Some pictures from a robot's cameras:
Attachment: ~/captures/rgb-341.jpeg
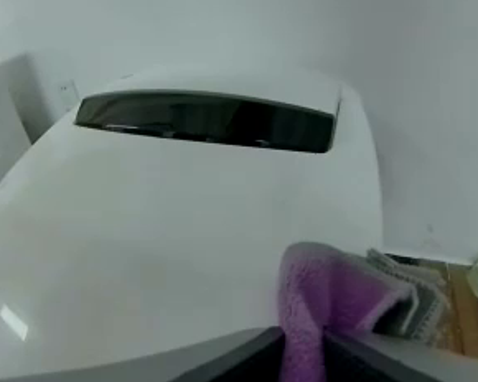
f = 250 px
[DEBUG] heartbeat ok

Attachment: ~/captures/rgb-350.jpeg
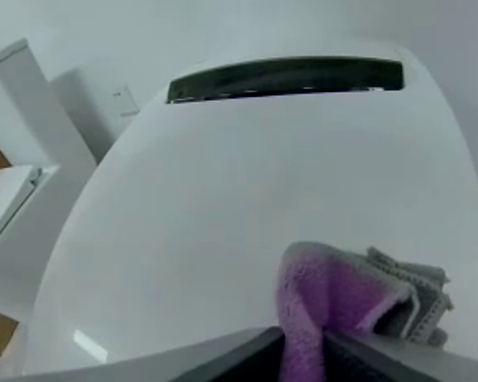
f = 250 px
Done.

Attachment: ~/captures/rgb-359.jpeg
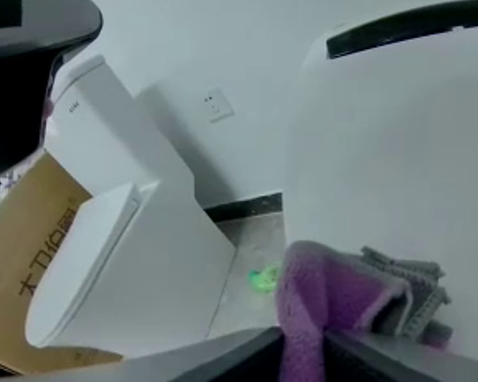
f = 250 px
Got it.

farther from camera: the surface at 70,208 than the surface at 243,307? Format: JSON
{"result": true}

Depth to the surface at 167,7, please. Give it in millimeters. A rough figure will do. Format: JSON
{"result_mm": 537}

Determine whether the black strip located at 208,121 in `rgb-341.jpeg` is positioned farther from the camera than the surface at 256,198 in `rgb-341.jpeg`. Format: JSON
{"result": true}

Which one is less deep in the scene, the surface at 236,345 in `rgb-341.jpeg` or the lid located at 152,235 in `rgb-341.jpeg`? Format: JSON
{"result": "surface at 236,345 in `rgb-341.jpeg`"}

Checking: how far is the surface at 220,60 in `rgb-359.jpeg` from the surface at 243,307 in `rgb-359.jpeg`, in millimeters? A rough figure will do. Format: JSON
{"result_mm": 692}

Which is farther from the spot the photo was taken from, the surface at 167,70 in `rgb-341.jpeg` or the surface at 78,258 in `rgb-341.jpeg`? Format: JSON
{"result": "surface at 167,70 in `rgb-341.jpeg`"}

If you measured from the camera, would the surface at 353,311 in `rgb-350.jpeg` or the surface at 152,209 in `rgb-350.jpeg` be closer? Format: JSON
{"result": "surface at 353,311 in `rgb-350.jpeg`"}

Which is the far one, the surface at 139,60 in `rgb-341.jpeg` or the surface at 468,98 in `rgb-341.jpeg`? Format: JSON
{"result": "surface at 139,60 in `rgb-341.jpeg`"}

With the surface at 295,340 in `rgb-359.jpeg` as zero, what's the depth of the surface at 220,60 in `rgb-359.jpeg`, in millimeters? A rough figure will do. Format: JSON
{"result_mm": 502}

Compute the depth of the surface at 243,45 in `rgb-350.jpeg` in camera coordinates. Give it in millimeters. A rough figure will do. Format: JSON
{"result_mm": 467}

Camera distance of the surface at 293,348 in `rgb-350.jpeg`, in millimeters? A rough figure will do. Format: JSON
{"result_mm": 88}

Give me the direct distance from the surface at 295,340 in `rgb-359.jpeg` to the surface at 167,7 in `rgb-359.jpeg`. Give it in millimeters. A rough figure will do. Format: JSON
{"result_mm": 700}

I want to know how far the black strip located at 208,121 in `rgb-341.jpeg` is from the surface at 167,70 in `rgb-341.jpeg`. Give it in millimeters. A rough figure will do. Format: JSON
{"result_mm": 155}

